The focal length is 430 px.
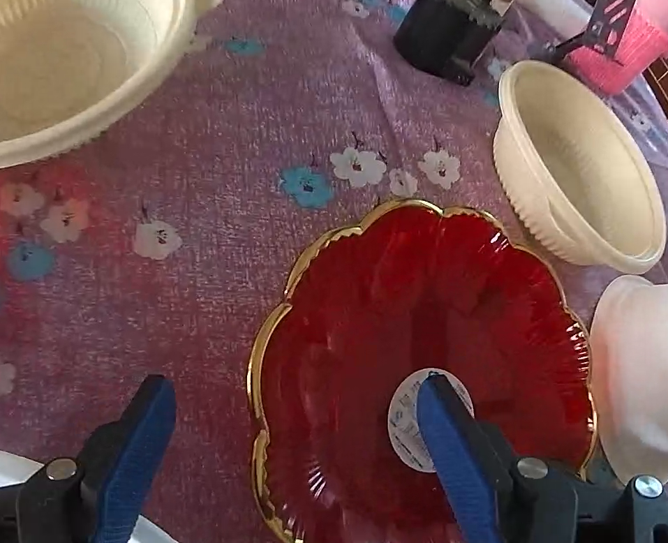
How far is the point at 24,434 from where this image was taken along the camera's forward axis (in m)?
0.11

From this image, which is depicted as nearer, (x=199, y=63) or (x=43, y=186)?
(x=43, y=186)

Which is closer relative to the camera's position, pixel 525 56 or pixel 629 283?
pixel 629 283

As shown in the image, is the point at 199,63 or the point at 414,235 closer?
the point at 414,235

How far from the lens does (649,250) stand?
0.691 ft

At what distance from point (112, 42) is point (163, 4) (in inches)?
1.60

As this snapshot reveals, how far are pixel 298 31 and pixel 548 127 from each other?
177mm

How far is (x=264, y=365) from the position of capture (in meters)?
0.12

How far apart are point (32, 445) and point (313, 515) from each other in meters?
0.10

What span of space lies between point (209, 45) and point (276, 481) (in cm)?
21.1

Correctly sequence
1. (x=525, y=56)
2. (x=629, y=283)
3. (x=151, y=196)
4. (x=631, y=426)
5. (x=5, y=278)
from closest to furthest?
(x=5, y=278) < (x=151, y=196) < (x=631, y=426) < (x=629, y=283) < (x=525, y=56)

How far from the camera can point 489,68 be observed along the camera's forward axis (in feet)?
0.92

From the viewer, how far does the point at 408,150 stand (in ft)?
0.72

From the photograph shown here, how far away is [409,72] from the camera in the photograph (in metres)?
0.25

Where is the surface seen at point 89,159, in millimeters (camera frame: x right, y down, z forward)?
(-104, -48, 158)

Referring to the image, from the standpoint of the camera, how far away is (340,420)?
0.15 metres

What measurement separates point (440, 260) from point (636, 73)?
373mm

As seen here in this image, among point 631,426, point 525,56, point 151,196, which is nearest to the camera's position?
point 151,196

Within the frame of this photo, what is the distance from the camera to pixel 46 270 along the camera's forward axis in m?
0.14

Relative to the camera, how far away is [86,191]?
5.99 inches

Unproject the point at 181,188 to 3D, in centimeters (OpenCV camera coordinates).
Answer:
(-6.3, -3.4, 16.7)

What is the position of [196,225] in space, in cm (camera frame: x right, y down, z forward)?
(-5.4, -1.8, 16.4)
